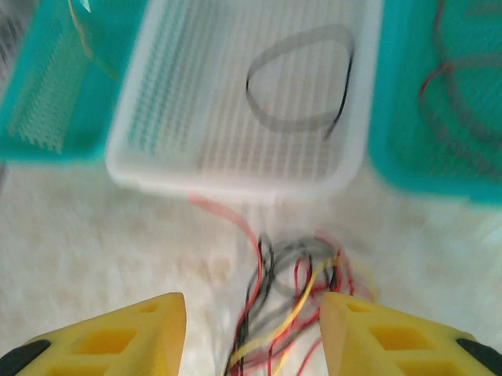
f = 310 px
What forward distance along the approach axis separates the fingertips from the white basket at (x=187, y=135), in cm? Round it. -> 33 cm.
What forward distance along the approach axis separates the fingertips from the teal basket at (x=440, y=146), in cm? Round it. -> 21 cm.
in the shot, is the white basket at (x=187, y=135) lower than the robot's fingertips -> No.
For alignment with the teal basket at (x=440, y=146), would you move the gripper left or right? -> Right.
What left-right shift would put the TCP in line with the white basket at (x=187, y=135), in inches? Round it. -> Left 3 in.
